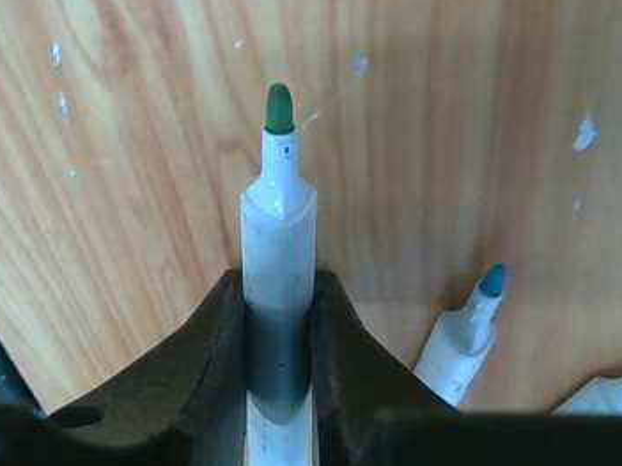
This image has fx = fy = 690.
Find the depth of the spot at pixel 18,213. Answer in metres.
around 0.147 m
Distance from camera to the spot at pixel 178,256: does it exceed 0.06 m?
yep
Which would the camera see as farther away: the spot at pixel 489,431 or the spot at pixel 119,178?
the spot at pixel 119,178
Could you estimate how far the spot at pixel 259,248 is from the camera (metres)?
around 0.116 m
farther from camera: the spot at pixel 16,247 or the spot at pixel 105,55?
the spot at pixel 16,247
Determine the distance from the spot at pixel 489,431 to the spot at pixel 16,247. Answer in metres.
around 0.142 m
